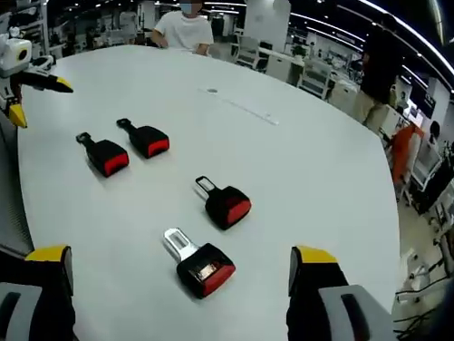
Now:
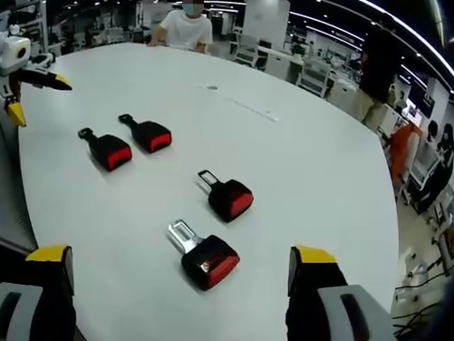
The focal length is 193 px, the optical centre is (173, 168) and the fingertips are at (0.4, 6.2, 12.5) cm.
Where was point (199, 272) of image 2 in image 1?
[195, 281]
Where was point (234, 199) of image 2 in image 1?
[231, 207]
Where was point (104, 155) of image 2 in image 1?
[101, 161]
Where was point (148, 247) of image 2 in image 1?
[144, 253]
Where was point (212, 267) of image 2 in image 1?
[207, 276]
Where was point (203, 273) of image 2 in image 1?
[198, 282]
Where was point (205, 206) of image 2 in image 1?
[201, 213]
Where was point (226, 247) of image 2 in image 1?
[221, 255]
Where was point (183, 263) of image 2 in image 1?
[178, 271]
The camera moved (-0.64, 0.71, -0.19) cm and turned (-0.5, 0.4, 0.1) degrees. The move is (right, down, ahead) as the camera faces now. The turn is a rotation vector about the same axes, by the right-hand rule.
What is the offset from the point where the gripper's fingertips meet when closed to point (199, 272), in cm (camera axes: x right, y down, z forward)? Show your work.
Same point in image 1: (195, 281)
Lens distortion: too large to triangulate
Depth: about 18.2 cm
Right of the camera: about 2.8 cm
Down from the camera: about 11.0 cm
Offset = (right, down, depth) - fingertips = (2.8, 11.0, 18.2) - (0.4, 6.2, 12.5) = (2.4, 4.8, 5.7) cm
If I closed now, would that point be between the fingertips? no
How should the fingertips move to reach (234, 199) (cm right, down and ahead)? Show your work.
Same point in image 1: (231, 207)
Lens distortion: small
Corrected for the turn = (231, 207) rotated by (0.5, -0.4, -0.1) degrees = (230, 205)
Parallax in y = 205 - 199 = 6 px, too small to triangulate
Depth: about 25.2 cm
Right of the camera: about 8.4 cm
Down from the camera: about 4.3 cm
Offset = (right, down, depth) - fingertips = (8.4, 4.3, 25.2) - (0.4, 6.2, 12.5) = (8.0, -1.9, 12.7) cm
If I closed now, would that point be between the fingertips? no
